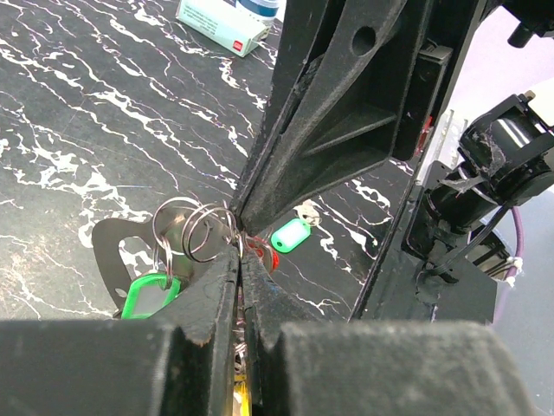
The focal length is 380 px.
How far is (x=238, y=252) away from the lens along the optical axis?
13.9 centimetres

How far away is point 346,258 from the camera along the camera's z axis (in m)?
0.370

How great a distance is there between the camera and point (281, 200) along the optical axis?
15.3 cm

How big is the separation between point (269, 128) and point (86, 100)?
29.4 centimetres

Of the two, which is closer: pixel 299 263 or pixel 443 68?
pixel 443 68

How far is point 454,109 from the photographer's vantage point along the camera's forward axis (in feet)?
2.237

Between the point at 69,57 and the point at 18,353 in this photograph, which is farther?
the point at 69,57

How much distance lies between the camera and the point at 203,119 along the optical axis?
41.2 cm

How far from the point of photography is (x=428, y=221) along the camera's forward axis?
450 millimetres

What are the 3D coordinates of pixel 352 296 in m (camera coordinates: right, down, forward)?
(0.068, 0.080, 0.344)

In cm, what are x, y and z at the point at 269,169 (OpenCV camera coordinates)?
(-0.3, -1.4, 14.1)

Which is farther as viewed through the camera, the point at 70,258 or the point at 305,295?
the point at 305,295

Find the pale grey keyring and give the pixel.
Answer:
(106, 251)

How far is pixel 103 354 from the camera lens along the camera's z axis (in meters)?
0.030

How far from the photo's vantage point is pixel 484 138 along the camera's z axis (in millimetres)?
390

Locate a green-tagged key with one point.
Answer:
(144, 296)

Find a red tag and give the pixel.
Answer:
[262, 252]

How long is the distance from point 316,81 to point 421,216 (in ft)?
1.159

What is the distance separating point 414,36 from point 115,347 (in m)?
0.145

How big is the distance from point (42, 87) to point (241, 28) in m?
0.278
